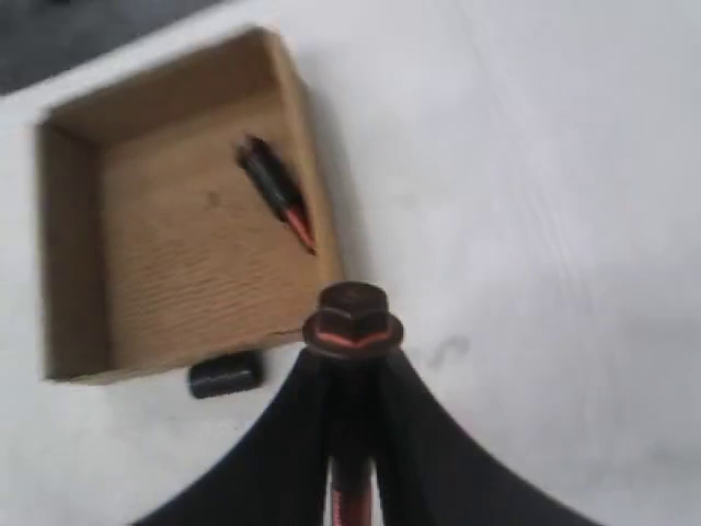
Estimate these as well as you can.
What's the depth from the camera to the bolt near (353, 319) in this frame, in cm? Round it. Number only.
10
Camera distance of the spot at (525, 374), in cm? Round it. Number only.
25
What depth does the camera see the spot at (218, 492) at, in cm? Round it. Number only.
7
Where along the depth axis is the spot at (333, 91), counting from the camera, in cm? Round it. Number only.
31
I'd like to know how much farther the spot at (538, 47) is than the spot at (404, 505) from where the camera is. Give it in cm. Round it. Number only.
21
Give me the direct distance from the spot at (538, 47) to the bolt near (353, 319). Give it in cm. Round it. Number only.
24
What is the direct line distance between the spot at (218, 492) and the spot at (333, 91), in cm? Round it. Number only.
27
